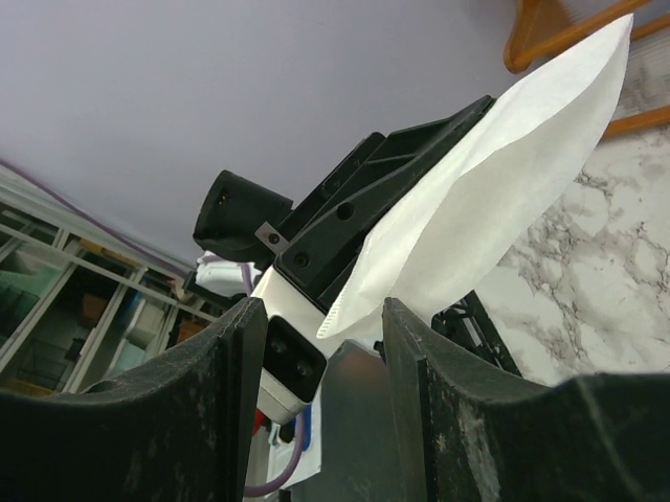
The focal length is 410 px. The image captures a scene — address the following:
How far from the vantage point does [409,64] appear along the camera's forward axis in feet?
2.059

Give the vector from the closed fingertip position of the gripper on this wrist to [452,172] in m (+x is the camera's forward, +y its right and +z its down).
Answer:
(0.015, 0.052, -0.052)

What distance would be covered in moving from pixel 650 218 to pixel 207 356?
54.5cm

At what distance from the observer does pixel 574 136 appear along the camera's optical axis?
0.468 feet

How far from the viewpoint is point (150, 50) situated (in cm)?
57.2

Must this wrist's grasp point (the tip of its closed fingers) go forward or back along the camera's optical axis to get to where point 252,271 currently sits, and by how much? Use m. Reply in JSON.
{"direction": "forward", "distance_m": 0.270}

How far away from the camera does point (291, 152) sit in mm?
681

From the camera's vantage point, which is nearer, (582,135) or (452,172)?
(582,135)

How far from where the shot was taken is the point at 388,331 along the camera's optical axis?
12.9cm

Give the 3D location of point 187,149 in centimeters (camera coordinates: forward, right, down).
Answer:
(65.6, -24.1, -16.9)

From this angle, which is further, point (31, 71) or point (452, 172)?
point (31, 71)

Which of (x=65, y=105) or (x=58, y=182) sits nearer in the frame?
(x=65, y=105)

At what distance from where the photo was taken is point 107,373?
2.220 m

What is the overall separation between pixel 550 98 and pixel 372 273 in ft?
0.304

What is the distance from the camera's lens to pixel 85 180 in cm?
66.5

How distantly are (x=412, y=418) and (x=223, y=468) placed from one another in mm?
46

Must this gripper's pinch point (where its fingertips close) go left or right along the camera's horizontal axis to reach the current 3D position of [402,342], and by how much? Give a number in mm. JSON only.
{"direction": "right", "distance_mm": 22}

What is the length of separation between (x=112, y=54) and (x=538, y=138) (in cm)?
62.4

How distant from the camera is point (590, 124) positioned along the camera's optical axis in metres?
0.142

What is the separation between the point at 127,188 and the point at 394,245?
25.25 inches

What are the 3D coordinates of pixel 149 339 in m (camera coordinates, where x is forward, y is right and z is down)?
(2.444, -1.133, 0.512)

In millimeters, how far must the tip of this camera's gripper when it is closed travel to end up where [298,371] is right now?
63

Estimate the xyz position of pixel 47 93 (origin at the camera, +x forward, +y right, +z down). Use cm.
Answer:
(58.7, -42.1, -23.2)

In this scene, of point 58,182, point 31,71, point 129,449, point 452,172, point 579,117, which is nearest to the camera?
point 129,449

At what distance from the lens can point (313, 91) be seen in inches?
24.92

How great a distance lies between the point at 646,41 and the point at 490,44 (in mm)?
215

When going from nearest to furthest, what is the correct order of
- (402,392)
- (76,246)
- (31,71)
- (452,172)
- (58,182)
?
(402,392) → (452,172) → (31,71) → (58,182) → (76,246)
